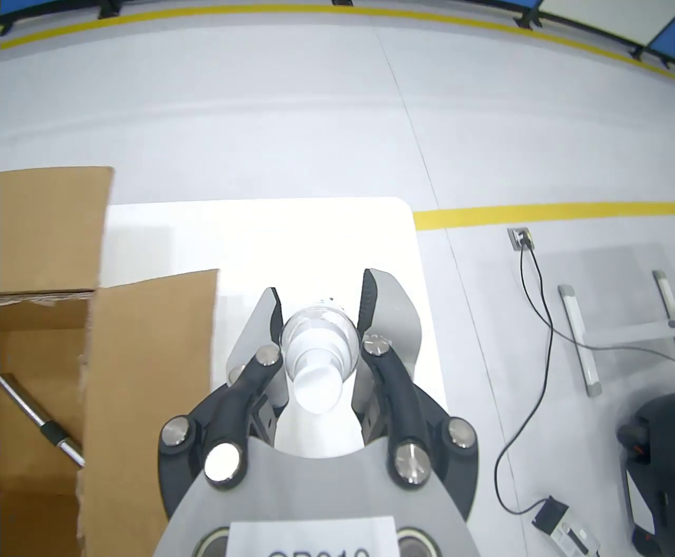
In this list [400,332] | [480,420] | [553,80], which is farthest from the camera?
[553,80]

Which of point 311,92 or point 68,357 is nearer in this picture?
point 68,357

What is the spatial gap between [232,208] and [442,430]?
0.415 m

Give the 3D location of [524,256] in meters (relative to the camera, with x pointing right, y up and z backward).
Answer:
(0.914, 0.110, -1.138)

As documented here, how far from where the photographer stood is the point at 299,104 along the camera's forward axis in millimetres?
1285

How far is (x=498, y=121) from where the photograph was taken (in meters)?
1.398

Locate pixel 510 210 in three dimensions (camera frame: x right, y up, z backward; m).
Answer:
(0.914, 0.348, -1.223)

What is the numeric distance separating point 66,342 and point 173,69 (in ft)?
5.318

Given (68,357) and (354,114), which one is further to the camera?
(354,114)

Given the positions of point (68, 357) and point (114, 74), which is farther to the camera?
point (114, 74)

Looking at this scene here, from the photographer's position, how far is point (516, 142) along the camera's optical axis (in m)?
1.367

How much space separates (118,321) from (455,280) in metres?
1.109

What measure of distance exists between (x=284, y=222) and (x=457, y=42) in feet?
6.965

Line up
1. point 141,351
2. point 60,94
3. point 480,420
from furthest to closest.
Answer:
point 60,94
point 480,420
point 141,351

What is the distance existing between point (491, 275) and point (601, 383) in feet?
2.154

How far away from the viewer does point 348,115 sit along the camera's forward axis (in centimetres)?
129.5

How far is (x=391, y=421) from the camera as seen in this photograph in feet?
0.229

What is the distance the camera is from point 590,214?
50.16 inches

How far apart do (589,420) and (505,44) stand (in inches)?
93.49

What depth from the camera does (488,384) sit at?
3.089 ft

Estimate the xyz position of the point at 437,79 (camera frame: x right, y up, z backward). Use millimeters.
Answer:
(667, 1214, -1439)

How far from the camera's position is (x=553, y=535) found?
75.8 cm

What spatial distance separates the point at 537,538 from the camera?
79.7 centimetres
